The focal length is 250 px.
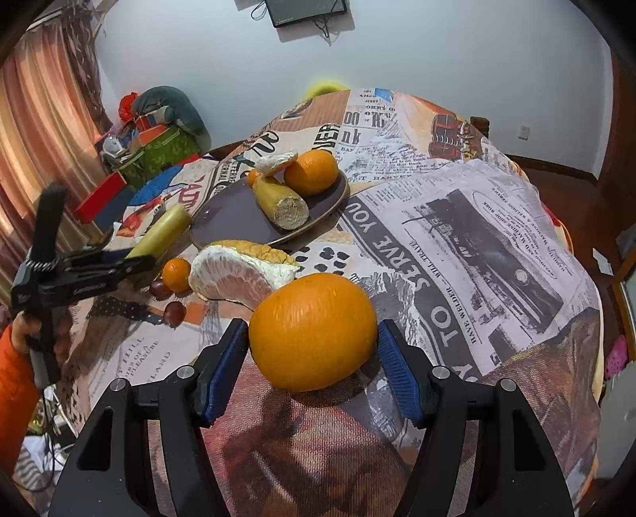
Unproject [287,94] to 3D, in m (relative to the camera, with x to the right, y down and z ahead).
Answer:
(-0.134, -0.993, 1.195)

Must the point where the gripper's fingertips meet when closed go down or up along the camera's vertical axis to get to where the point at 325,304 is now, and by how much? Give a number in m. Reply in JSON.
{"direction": "up", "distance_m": 0.020}

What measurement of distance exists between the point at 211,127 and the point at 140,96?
631 millimetres

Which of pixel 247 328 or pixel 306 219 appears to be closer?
pixel 247 328

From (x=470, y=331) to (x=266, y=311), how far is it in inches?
5.40

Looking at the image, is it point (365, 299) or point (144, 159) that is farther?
point (144, 159)

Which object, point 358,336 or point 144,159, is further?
point 144,159

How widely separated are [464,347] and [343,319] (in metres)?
0.100

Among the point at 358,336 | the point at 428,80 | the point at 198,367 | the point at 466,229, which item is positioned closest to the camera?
the point at 198,367

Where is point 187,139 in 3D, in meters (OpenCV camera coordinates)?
(-0.868, -0.871, 1.409)

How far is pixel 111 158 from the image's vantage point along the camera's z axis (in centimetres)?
121.3

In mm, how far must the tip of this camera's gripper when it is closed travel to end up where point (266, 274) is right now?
58

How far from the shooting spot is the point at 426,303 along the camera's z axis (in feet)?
0.504

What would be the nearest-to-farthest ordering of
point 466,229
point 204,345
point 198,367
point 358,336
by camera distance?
1. point 198,367
2. point 358,336
3. point 204,345
4. point 466,229

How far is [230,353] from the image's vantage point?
0.296ft

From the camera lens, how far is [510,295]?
0.491 feet

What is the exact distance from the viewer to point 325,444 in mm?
108

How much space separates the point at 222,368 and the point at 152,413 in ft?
0.106

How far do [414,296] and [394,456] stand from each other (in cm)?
10.5

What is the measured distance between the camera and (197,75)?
1113 mm

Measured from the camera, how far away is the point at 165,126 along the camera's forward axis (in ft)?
4.076

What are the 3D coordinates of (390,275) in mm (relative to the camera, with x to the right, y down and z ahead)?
(59, 8, 174)

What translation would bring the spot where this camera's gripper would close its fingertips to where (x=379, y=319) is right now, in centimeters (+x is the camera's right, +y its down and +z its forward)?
(4.4, 0.0, 2.5)

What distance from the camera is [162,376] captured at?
0.154 metres

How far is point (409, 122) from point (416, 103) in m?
0.098

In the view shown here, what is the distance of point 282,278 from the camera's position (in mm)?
166

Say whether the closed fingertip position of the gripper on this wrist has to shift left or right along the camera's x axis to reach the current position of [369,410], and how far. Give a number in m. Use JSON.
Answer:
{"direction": "right", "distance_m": 0.032}
